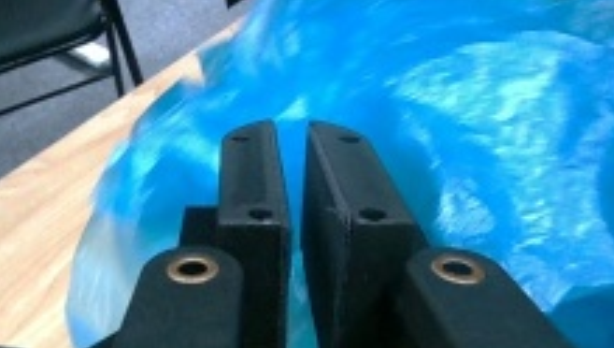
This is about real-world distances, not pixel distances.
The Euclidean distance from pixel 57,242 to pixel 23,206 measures 5.8 centimetres.
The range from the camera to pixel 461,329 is 6.5 centimetres.
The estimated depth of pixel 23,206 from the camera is 45.5 centimetres.
